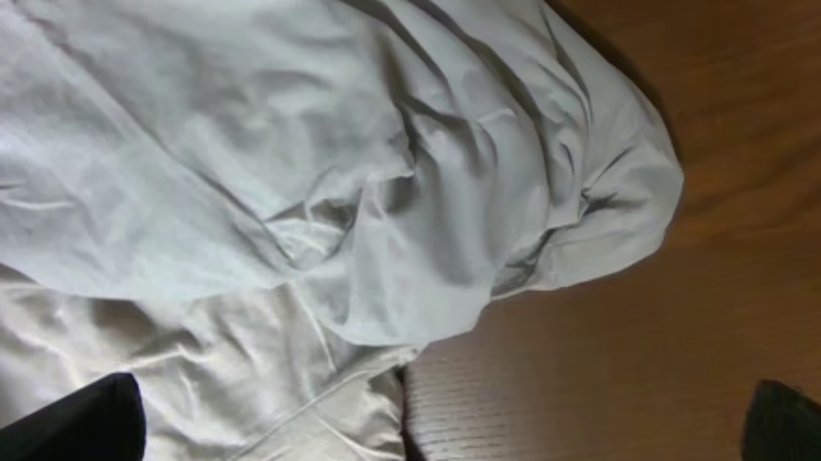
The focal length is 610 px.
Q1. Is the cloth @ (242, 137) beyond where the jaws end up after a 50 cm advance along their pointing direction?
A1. No.

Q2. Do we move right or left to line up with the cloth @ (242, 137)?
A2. Left.

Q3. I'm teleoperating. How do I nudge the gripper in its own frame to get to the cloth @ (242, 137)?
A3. Left by 10.3 cm, down by 2.7 cm and forward by 22.2 cm.

